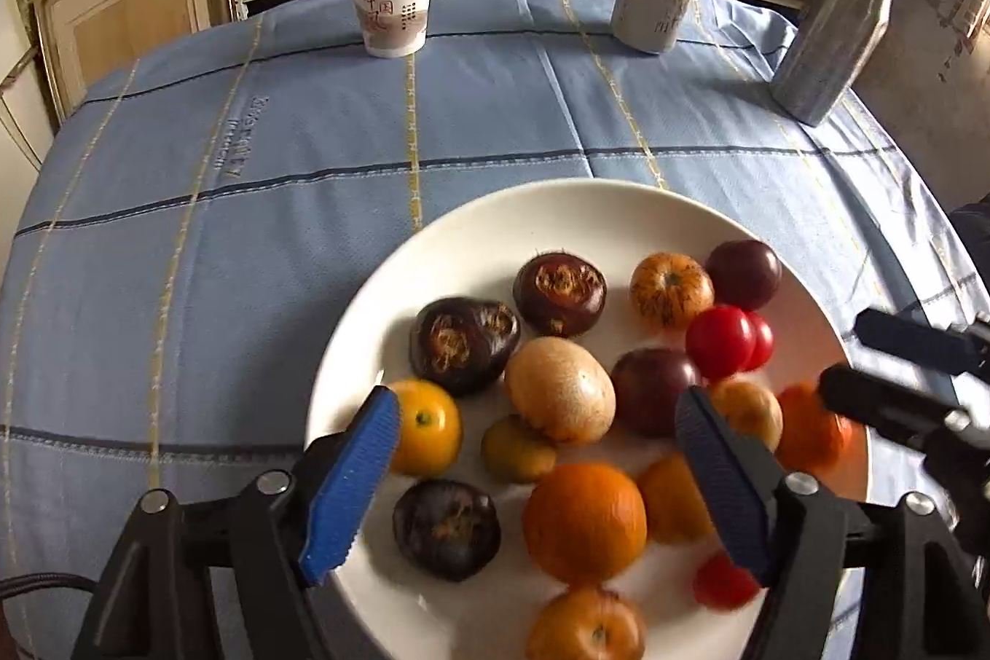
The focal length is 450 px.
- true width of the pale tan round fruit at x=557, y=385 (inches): 1.7
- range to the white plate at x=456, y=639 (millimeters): 128
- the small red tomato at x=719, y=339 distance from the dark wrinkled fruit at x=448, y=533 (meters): 0.129
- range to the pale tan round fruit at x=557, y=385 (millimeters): 153
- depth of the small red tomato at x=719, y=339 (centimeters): 17.3
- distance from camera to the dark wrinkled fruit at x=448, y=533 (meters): 0.137
